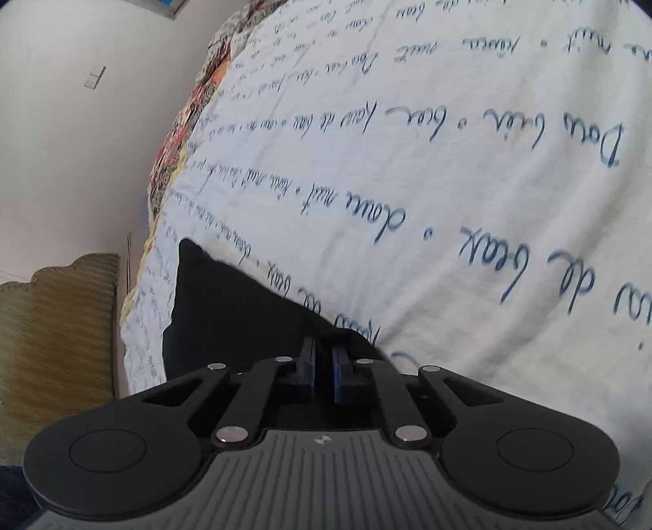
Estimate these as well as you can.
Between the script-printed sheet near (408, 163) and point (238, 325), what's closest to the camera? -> The script-printed sheet near (408, 163).
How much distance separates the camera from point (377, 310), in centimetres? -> 15.7 cm.
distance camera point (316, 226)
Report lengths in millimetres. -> 210 mm.
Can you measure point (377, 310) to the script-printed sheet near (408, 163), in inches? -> 3.3 in.
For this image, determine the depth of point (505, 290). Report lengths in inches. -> 4.2 in.
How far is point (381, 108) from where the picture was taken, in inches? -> 7.3 in.
